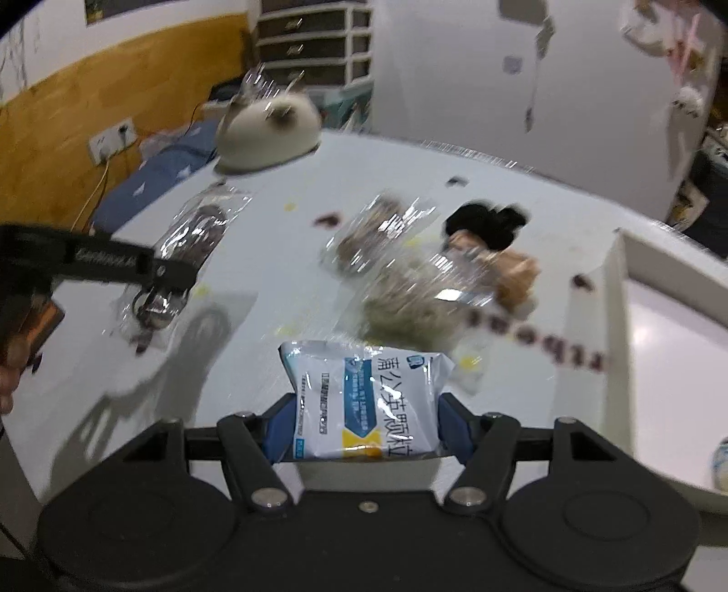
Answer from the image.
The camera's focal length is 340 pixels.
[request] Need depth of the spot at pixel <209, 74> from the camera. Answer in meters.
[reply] Somewhere near 0.930 m.
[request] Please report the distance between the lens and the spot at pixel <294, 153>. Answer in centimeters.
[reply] It's about 49.7 cm away.
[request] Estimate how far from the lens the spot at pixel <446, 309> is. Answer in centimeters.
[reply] 24.6 cm from the camera.
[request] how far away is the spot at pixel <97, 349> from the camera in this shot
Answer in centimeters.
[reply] It's 26.4 cm away.
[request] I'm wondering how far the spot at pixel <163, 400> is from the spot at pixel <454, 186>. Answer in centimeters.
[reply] 43.7 cm or so.
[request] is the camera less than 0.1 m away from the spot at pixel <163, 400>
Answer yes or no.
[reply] No.
